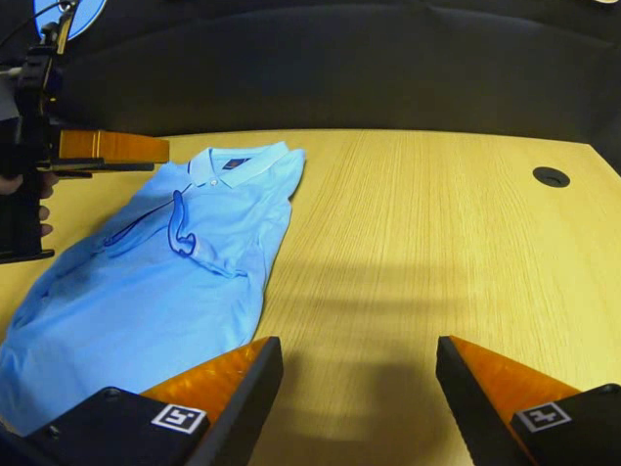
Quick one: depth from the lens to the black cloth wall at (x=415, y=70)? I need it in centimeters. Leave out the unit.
38.2

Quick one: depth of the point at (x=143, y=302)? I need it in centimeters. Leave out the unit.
27.9

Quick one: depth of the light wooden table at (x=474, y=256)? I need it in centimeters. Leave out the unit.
26.7

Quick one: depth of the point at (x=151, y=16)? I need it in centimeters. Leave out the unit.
34.4

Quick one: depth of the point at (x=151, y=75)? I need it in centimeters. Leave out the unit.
46.6

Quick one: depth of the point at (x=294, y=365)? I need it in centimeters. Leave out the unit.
21.5

